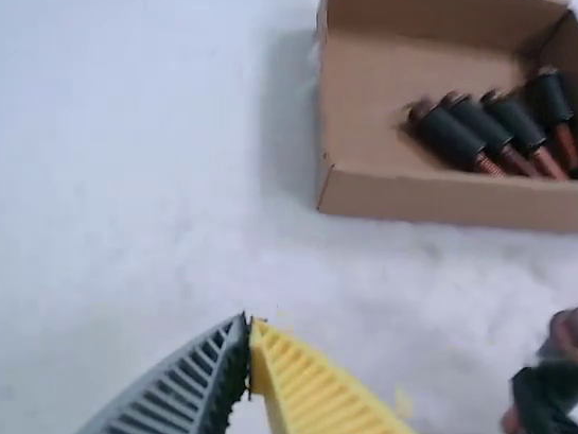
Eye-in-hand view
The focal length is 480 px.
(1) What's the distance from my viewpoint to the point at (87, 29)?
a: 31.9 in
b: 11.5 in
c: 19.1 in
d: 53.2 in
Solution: b
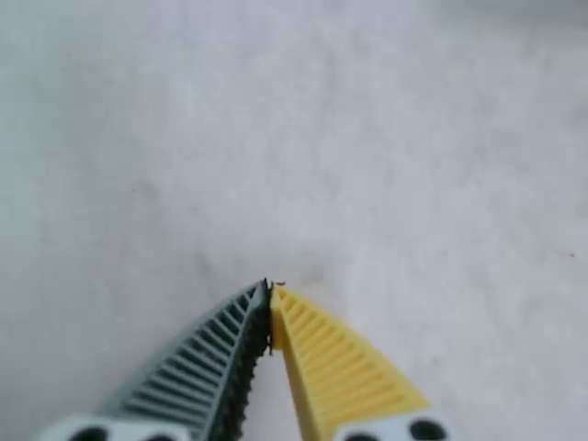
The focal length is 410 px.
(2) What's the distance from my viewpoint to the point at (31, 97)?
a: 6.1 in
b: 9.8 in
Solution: a
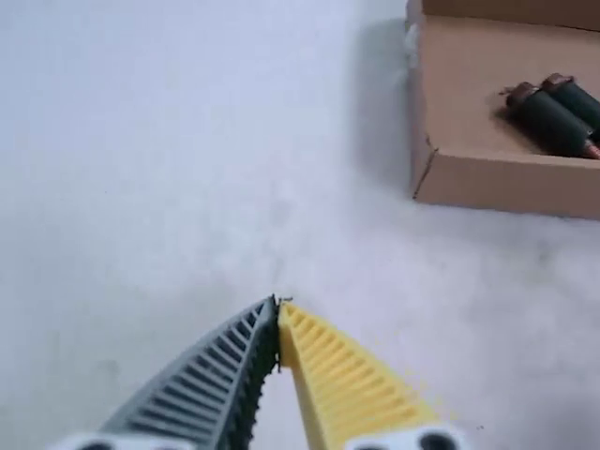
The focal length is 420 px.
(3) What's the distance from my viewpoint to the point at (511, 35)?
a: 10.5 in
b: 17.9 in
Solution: a
